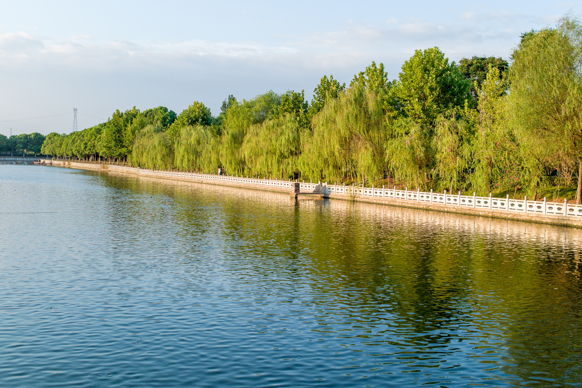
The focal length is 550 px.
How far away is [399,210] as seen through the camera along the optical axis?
136ft

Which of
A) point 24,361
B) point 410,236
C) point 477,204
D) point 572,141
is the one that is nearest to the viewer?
point 24,361

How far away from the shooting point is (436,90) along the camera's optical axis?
4994 cm

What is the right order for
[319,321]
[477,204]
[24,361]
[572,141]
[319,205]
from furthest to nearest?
[319,205] → [477,204] → [572,141] → [319,321] → [24,361]

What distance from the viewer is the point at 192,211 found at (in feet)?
125

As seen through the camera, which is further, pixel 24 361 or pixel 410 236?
pixel 410 236

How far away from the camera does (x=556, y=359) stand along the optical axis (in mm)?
10041

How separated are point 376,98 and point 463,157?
11.5 meters

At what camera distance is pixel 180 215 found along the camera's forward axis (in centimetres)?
3521

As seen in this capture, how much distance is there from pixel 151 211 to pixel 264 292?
79.8ft

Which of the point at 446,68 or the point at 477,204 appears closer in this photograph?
the point at 477,204

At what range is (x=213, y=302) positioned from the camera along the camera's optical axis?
1390 cm

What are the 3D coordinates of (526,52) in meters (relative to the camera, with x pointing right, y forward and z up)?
(15.65, 36.11, 9.42)

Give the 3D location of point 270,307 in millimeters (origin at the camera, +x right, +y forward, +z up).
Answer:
(-500, 13522, -2790)

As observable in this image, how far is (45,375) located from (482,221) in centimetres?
2904

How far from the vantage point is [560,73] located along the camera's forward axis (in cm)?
3216

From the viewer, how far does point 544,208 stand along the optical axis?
108 ft

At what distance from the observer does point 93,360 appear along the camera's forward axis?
9.82 metres

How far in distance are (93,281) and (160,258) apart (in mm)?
4244

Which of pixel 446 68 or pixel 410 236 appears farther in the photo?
pixel 446 68

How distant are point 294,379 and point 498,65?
2746 inches

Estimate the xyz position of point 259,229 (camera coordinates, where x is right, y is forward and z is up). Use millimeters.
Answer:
(-1663, 28937, -1864)

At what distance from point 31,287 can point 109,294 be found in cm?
240
